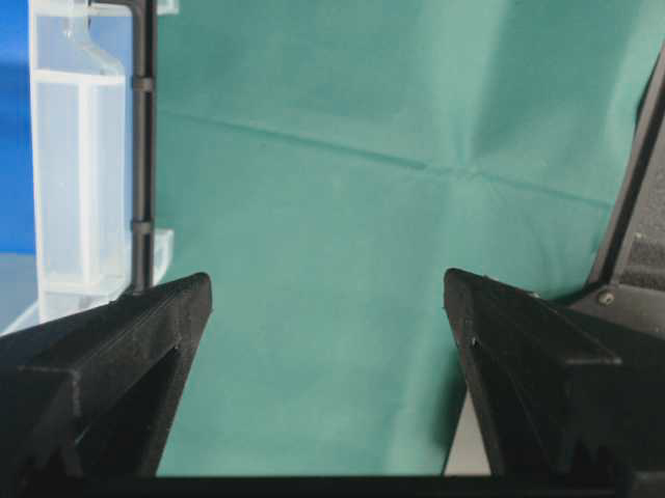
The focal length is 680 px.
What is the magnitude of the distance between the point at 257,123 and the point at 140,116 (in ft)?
0.381

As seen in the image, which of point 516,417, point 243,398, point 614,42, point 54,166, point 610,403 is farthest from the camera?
point 243,398

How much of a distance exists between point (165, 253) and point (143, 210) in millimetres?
129

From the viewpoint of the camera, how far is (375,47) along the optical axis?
36.5 centimetres

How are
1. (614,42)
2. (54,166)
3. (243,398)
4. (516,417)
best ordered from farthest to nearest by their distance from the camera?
(243,398), (614,42), (54,166), (516,417)

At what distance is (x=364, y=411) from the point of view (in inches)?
17.02

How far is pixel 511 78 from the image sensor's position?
36.9cm

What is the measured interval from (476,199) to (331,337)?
0.396 ft

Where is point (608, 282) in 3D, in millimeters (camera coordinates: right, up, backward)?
(163, -13, -394)

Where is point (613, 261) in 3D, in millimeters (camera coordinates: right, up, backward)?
(166, -1, -395)

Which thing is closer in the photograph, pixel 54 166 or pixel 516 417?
pixel 516 417

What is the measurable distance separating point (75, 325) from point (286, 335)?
1.013 feet

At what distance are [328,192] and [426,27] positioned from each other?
4.11 inches

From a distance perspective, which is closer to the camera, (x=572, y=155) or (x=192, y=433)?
(x=572, y=155)

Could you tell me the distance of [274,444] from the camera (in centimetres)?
44.0

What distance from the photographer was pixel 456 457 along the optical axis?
0.420 meters

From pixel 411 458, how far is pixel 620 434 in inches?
14.83

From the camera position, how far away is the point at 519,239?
1.299ft

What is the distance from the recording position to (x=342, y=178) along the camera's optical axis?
15.23 inches

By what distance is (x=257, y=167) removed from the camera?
38.5 cm

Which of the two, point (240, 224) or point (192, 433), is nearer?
point (240, 224)

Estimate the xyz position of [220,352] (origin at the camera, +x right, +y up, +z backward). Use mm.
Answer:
(-68, -58, -421)

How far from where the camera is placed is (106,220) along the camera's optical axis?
0.765ft
